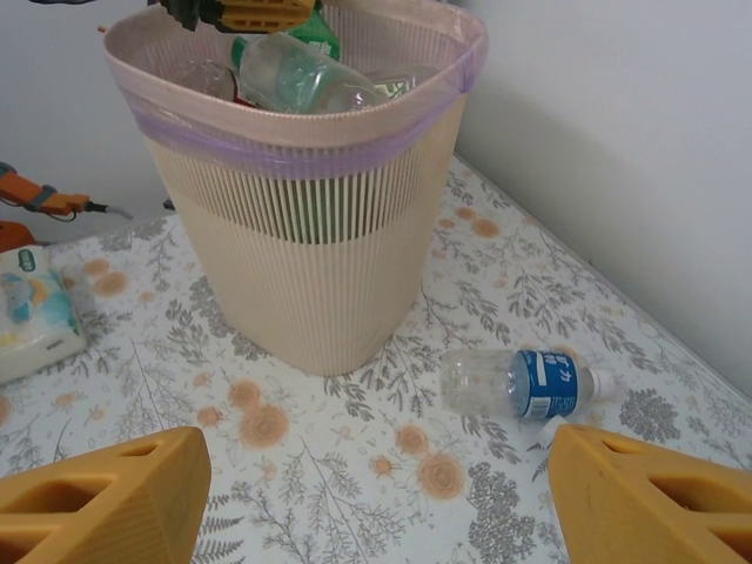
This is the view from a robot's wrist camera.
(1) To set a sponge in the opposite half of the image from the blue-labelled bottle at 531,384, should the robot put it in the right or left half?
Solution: Left.
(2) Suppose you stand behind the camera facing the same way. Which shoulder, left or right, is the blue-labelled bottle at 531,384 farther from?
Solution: Left.
